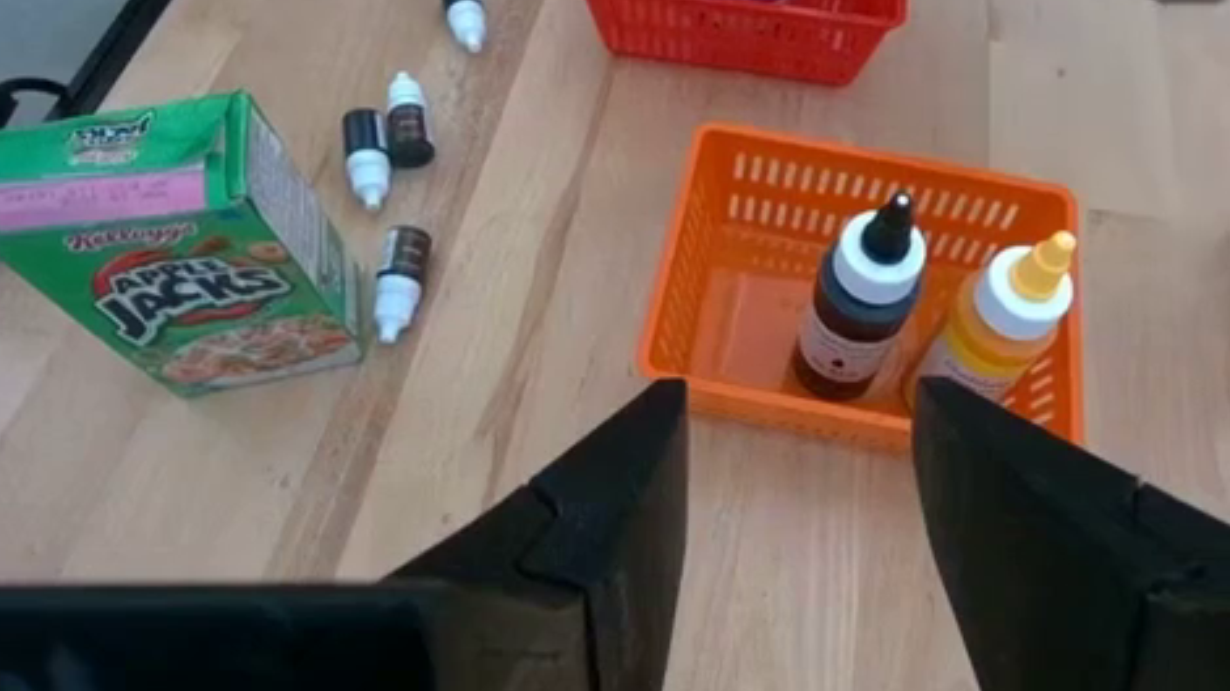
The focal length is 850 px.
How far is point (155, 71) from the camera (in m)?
0.406
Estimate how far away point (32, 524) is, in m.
0.304
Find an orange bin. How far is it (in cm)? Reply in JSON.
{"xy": [778, 187], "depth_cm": 35.3}
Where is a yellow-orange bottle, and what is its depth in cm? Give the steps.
Pixel: (1011, 304)
Edges: (955, 298), (1044, 349)
Apparent span = sqrt((1044 - 955)^2 + (349 - 298)^2) = 103 px
Physical span: about 3.2 cm
Depth = focal length * physical span / apparent span = 850 * 3.2 / 103 = 26.4 cm
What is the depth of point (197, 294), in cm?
27.4
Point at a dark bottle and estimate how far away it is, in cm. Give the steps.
Pixel: (864, 297)
Edges: (820, 273), (907, 316)
Apparent span = sqrt((907 - 820)^2 + (316 - 273)^2) = 97 px
Physical span: about 3.1 cm
Depth = focal length * physical span / apparent span = 850 * 3.1 / 97 = 27.2 cm
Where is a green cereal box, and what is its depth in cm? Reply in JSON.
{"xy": [145, 208], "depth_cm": 23.5}
